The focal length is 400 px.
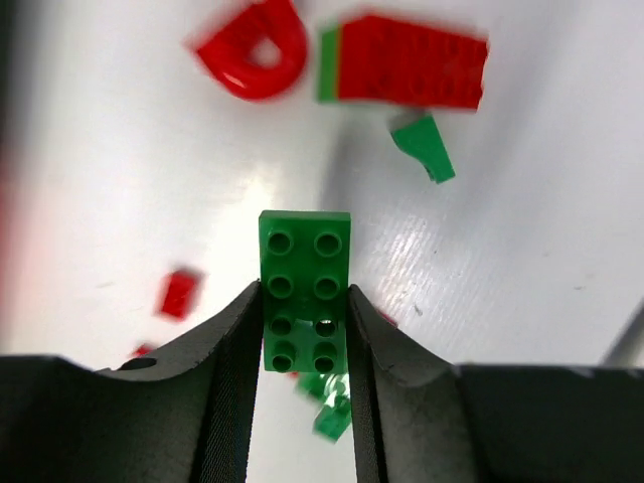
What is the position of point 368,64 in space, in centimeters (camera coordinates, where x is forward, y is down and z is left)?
(14.8, -6.8, -1.8)

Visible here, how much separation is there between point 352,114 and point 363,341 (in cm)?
13.6

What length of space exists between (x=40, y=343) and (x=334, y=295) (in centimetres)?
21.4

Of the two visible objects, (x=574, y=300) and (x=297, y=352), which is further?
(x=574, y=300)

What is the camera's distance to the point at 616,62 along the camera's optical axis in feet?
0.60

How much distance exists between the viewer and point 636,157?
19.2 cm

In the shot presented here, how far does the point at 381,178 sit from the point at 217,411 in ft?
0.49

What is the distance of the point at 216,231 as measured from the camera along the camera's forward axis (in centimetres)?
21.7

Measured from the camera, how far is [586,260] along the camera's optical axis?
20.7 centimetres

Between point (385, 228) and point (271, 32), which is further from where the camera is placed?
point (385, 228)

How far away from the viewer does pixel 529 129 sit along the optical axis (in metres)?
0.19

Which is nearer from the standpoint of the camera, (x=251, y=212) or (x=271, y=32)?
(x=271, y=32)

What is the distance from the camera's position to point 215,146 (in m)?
0.20

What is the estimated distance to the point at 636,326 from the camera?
0.706 feet

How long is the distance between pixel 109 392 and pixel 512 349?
22.8 centimetres

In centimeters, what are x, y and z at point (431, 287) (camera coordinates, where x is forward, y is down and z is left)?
(21.7, 2.4, -6.1)

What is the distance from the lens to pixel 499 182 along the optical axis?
7.86 inches

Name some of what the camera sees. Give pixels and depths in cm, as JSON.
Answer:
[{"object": "table", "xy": [523, 262], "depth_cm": 21.0}, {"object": "green chip", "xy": [426, 147], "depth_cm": 18.5}, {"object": "green brick", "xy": [305, 253], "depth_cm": 13.6}, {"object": "red arch", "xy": [251, 51], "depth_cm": 18.1}, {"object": "red block", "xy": [411, 68], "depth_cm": 15.4}]
